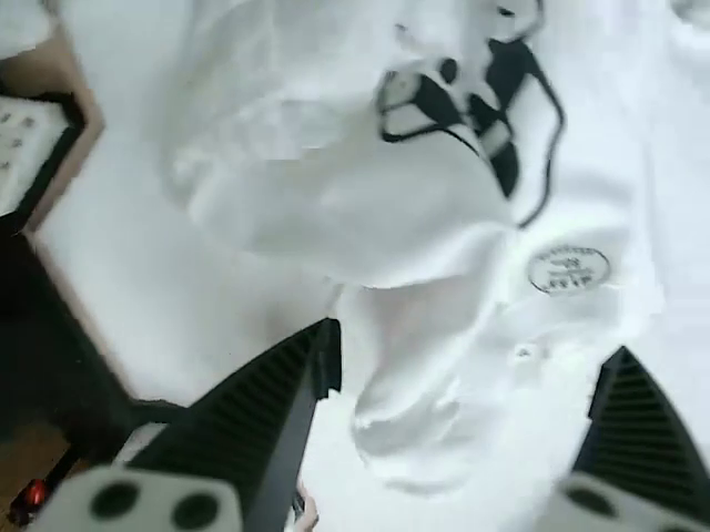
- how far away is the spot at (189,132) from the camera in this shot
Answer in a sentence.
- That's 21.7cm.
- how far apart the spot at (109,217) and the spot at (152,415)
Tell me briefly.
- Best guess: 10.2cm.
- The spot at (189,132) to the spot at (195,55), how far? Tell me briefly.
- Somewhere around 3.1cm.
- How far is the spot at (195,55) from me, looking through this camera? Tell me briefly.
- Looks like 20.9cm.
- Camera distance of the spot at (679,151)? Answer in a sentence.
- That's 22.8cm.
- Tell me if the spot at (670,131) is beyond 50cm from the camera. (yes/no)
- no
